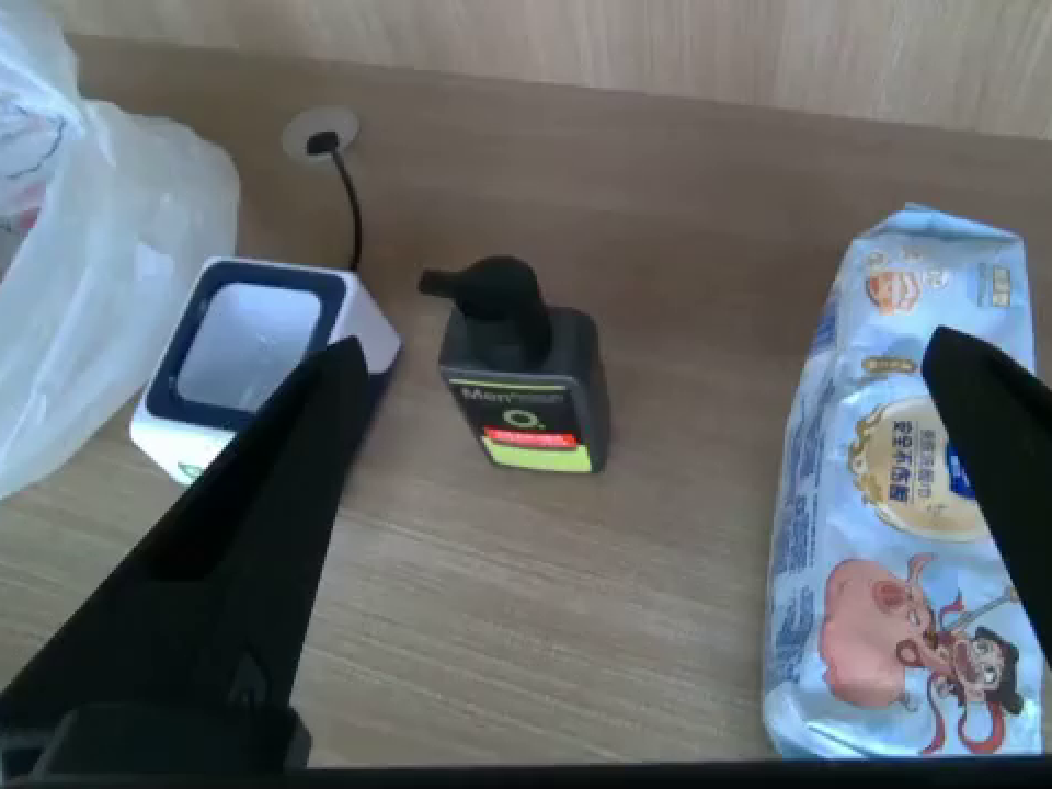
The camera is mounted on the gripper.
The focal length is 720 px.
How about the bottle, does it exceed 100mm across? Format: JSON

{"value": false}

